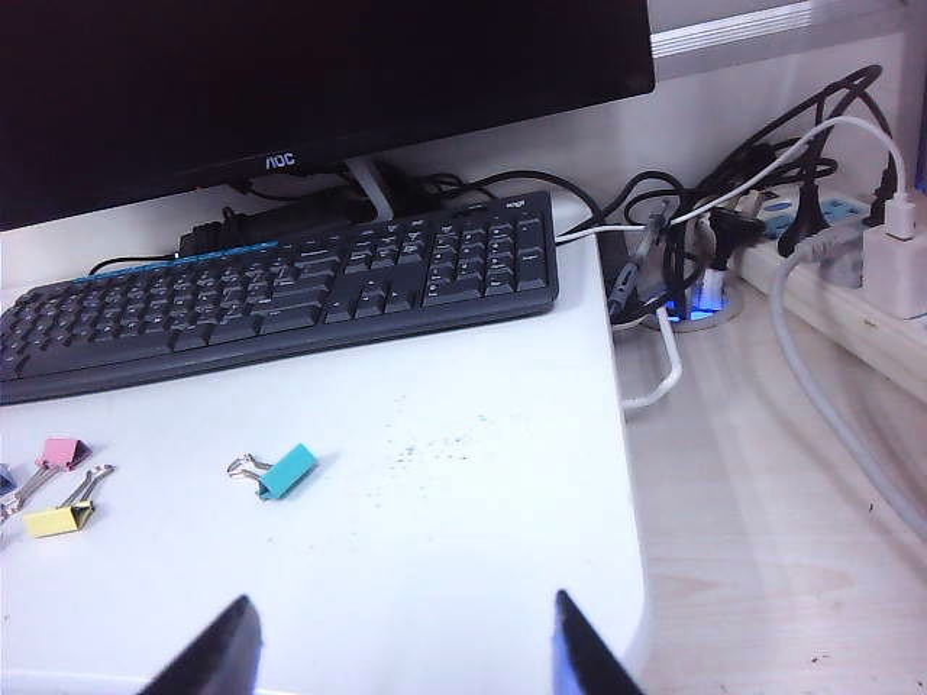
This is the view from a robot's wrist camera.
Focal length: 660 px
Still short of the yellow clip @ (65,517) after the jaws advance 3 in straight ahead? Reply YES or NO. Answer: YES.
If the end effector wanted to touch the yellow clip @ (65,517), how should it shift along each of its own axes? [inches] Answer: Left 7.2 in; down 5.8 in; forward 6.1 in.
